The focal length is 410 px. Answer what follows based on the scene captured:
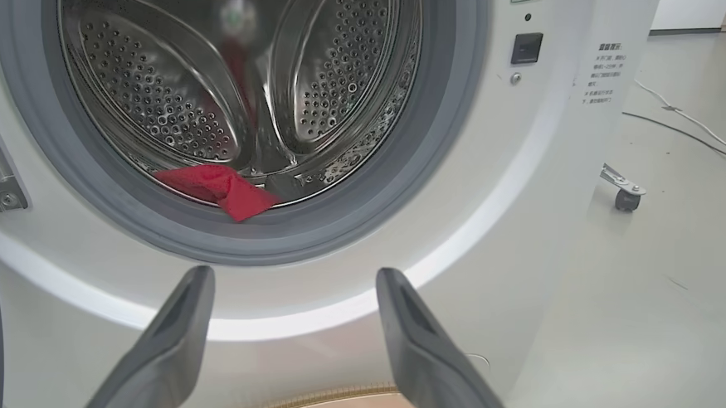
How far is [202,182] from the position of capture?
1.205 feet

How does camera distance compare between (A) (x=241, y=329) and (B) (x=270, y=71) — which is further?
(B) (x=270, y=71)

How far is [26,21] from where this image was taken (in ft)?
0.670

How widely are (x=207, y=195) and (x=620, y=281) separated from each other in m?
0.769

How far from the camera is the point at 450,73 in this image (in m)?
0.301

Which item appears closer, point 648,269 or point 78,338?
point 78,338

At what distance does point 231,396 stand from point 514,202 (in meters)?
0.327

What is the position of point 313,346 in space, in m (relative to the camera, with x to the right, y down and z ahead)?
(-0.048, 0.139, 0.385)

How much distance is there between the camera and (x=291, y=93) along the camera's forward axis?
22.93 inches

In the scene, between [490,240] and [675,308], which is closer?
[490,240]

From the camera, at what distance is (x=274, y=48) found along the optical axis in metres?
0.566

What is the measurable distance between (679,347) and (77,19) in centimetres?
98.5

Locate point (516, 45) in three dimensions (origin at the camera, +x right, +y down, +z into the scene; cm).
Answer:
(10.8, -11.3, 30.5)

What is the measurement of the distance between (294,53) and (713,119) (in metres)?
1.638

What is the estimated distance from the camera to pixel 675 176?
3.811 feet

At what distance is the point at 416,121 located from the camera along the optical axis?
13.20 inches

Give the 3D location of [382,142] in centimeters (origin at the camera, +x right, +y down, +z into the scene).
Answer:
(1.8, -5.4, 37.2)

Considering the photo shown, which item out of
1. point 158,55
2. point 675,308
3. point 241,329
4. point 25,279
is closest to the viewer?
point 25,279

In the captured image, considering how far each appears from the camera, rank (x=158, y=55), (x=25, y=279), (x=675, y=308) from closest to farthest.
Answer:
(x=25, y=279)
(x=158, y=55)
(x=675, y=308)

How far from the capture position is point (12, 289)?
26.3 cm

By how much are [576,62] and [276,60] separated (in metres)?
0.393

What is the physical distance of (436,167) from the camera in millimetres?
343

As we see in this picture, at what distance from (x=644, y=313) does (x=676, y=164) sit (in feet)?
2.292
